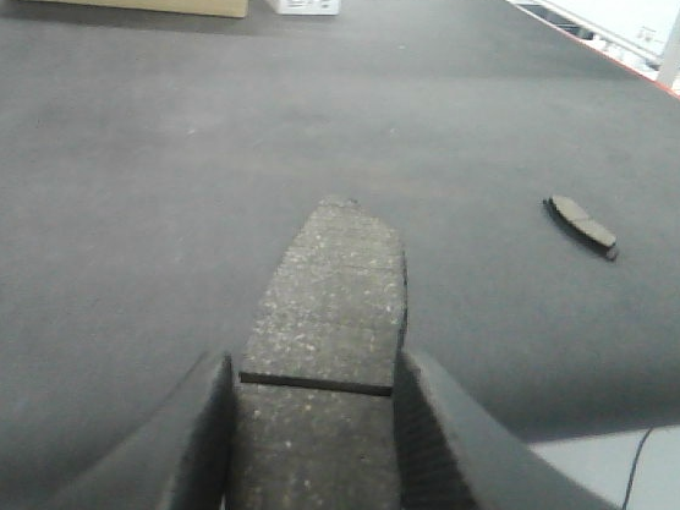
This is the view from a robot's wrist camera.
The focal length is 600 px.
**Question:** How far is the point at (477, 285) from me, looking through this camera? In centimeters, please. Answer in JSON.
**Answer:** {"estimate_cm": 57.9}

**Question:** How far is the point at (179, 285) from me, looking through this camera? In centimeters, please. Answer in JSON.
**Answer:** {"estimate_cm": 52.1}

**Question:** How far is the point at (18, 239) from me, looking through this camera? In centimeters, please. Answer in JSON.
**Answer:** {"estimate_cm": 54.0}

**Question:** How far is the point at (572, 72) from me, looking through this camera? In centimeters, please. Answer in JSON.
**Answer:** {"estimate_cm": 119.8}

**Question:** How far is the point at (394, 429) from me, looking through this camera? In centimeters, please. Answer in JSON.
**Answer:** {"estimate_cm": 11.2}

**Question:** How far is the point at (420, 303) from me, looking through this camera? In centimeters, please. Answer in JSON.
**Answer:** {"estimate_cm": 54.4}

